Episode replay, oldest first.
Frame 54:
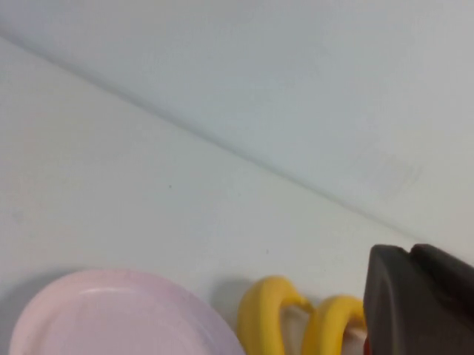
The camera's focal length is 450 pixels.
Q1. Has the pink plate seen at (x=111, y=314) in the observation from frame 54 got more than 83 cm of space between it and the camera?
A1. no

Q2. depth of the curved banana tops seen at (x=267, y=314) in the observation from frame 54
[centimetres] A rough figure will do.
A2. roughly 40 cm

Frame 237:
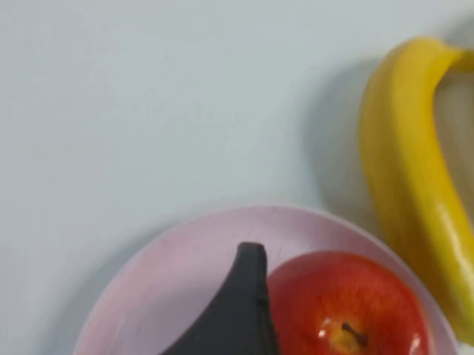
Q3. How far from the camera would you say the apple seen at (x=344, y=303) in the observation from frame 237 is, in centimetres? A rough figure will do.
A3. roughly 16 cm

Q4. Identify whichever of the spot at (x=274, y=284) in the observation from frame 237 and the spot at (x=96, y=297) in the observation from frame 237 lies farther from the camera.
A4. the spot at (x=96, y=297) in the observation from frame 237

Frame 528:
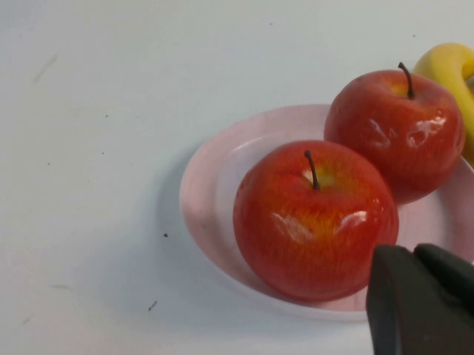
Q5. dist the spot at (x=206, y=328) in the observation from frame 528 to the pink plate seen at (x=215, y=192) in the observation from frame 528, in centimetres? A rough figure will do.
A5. roughly 10 cm

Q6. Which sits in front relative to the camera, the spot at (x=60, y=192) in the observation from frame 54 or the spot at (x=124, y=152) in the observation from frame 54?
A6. the spot at (x=60, y=192) in the observation from frame 54

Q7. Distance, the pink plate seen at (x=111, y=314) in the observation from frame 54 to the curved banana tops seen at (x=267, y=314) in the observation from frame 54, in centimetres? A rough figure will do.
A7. roughly 14 cm

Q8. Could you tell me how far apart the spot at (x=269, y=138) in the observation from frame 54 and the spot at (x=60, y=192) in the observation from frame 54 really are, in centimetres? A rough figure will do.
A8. roughly 41 cm

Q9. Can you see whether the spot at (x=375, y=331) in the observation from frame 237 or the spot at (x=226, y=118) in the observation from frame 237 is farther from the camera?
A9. the spot at (x=226, y=118) in the observation from frame 237

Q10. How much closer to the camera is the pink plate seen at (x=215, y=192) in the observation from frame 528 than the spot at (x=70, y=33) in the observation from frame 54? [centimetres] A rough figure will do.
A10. 38 cm

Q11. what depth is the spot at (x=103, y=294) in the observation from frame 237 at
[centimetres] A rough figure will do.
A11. roughly 22 cm

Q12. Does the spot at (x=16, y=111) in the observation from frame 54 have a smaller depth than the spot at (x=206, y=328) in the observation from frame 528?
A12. no

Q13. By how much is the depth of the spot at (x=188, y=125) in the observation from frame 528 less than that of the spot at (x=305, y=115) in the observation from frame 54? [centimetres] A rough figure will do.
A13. 40 cm

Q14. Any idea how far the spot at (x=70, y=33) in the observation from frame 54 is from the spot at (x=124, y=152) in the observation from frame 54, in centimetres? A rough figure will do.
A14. roughly 22 cm

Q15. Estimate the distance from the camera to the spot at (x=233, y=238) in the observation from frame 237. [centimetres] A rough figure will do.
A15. roughly 24 cm

